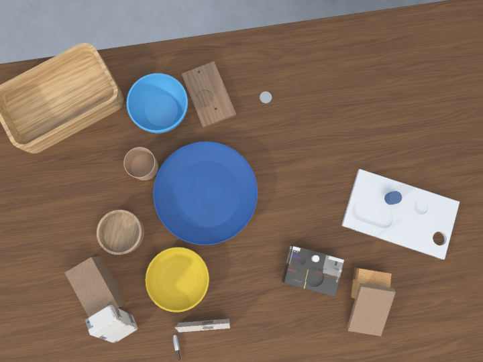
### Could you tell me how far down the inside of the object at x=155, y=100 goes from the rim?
4.9 centimetres.

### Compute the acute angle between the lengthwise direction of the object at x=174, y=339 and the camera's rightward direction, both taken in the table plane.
77°.

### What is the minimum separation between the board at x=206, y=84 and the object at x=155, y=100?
1.7 centimetres.

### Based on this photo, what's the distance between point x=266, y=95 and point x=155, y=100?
22.1 centimetres.

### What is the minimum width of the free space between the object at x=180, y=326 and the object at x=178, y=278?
2.3 centimetres.

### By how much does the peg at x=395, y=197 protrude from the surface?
2.8 centimetres.

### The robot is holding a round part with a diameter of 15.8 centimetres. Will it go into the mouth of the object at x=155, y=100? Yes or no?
No.

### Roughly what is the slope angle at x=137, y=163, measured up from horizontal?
0°.

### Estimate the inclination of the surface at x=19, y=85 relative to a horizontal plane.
90°.

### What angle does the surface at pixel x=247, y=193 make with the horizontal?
30°.

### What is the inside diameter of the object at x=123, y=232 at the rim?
7.4 centimetres.

